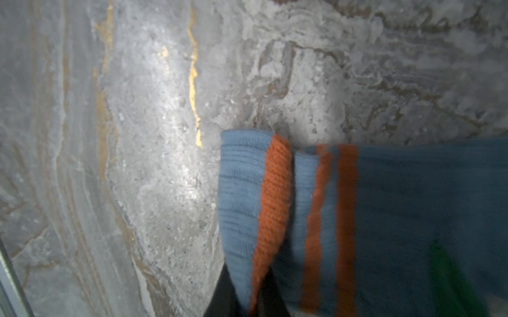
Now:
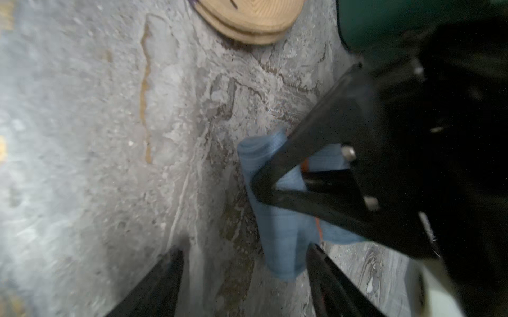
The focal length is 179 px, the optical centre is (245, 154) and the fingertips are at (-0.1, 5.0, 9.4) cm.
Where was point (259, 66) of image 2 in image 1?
[336, 13]
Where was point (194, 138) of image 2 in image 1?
[241, 122]
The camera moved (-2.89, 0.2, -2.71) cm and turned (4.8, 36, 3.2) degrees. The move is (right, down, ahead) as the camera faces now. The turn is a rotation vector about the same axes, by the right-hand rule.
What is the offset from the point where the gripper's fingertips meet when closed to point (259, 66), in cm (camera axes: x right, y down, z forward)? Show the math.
In image 1: (336, 13)
Lens distortion: small
Corrected for the turn = (336, 13) rotated by (-4.8, -36, -3.2) degrees = (209, 45)
Shift in x = 209 - 259 = -50 px
Pixels from centre = 209 - 245 = -36 px
Depth = (focal length · move right - pixels from centre · move ahead) / shift = (179 · (-2.89) - (-36) · (-2.71)) / (-50) = (-517.31 - 97.56) / (-50) = -614.87 / (-50) = 12.3 cm
Right of the camera ≈ 1.0 cm
Down from the camera ≈ -5.7 cm
From the fingertips = (right, down, depth) - fingertips = (1.0, -5.7, 12.3) - (-0.1, 5.0, 9.4) = (1.1, -10.7, 2.9) cm
Between the fingers? no
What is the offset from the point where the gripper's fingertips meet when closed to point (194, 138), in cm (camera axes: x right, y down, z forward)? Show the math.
In image 1: (241, 122)
Lens distortion: small
Corrected for the turn = (241, 122) rotated by (-4.8, -36, -3.2) degrees = (108, 136)
Shift in x = 108 - 194 = -86 px
Pixels from centre = 108 - 245 = -137 px
Depth = (focal length · move right - pixels from centre · move ahead) / shift = (179 · (-2.89) - (-137) · (-2.71)) / (-86) = (-517.31 - 371.27) / (-86) = -888.58 / (-86) = 10.3 cm
Right of the camera = (x - centre x) · depth / focal length = (194 - 245) · 10.3 / 179 = -2.9 cm
Down from the camera = (y - centre y) · depth / focal length = (138 - 154) · 10.3 / 179 = -0.9 cm
From the fingertips = (right, down, depth) - fingertips = (-2.9, -0.9, 10.3) - (-0.1, 5.0, 9.4) = (-2.8, -5.9, 0.9) cm
Between the fingers? no
